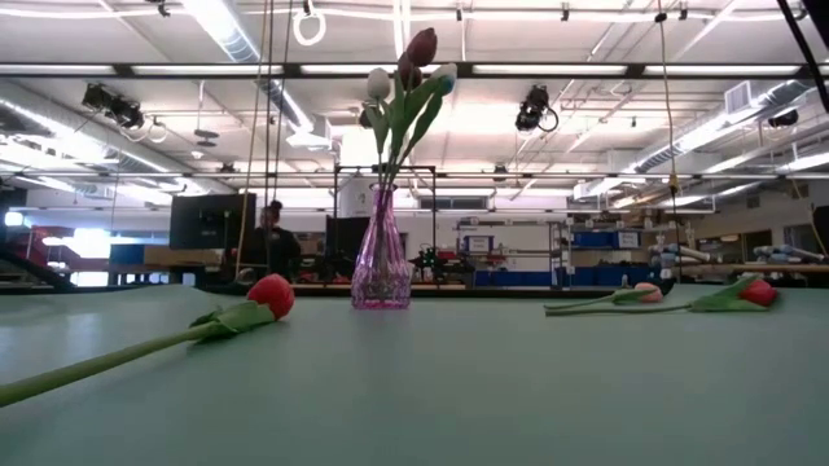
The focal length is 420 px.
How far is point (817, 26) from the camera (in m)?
0.369
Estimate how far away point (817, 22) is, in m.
0.367
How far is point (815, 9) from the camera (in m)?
0.364
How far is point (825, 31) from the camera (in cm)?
36.6
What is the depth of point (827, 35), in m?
0.366
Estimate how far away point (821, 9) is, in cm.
36.1
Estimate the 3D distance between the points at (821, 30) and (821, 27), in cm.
0.2
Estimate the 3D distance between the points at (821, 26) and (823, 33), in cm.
0.6
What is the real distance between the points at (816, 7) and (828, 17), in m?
0.013
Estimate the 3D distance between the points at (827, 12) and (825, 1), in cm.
0.9
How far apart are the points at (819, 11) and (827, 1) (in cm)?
0.8
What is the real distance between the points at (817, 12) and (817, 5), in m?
0.005
